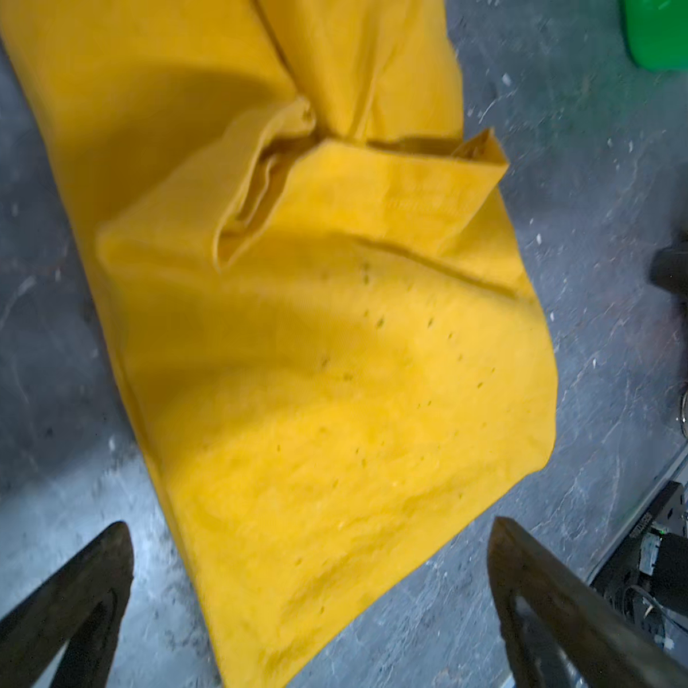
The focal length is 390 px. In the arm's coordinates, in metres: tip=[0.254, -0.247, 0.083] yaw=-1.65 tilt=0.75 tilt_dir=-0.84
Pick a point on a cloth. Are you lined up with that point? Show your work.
Cloth: pixel (326, 335)
Where the gripper would land if lowered straight down: (228, 479)
Offset right in the picture ~ 0.035 m
Offset up in the picture ~ 0.051 m
Picture right, in the arm's axes = (cos(yaw), sin(yaw)) = (cos(-1.65), sin(-1.65)) = (-0.079, -0.997)
Picture up, in the arm's axes = (-sin(yaw), cos(yaw)) = (0.997, -0.079)
Move = offset right * picture right + offset up * picture up = 0.035 * (-0.079, -0.997) + 0.051 * (0.997, -0.079) = (0.048, -0.039) m
Target = tip + move = (0.254, -0.247) + (0.048, -0.039) = (0.302, -0.286) m
Length of the move = sqrt(0.048**2 + (-0.039)**2) = 0.062 m
Lined up (within 0.02 m)? 0.062 >= 0.02, so no
